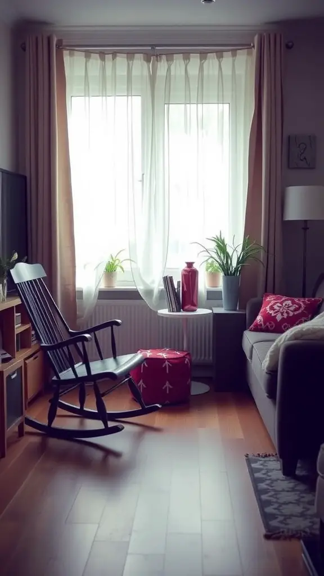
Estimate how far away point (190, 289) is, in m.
4.410
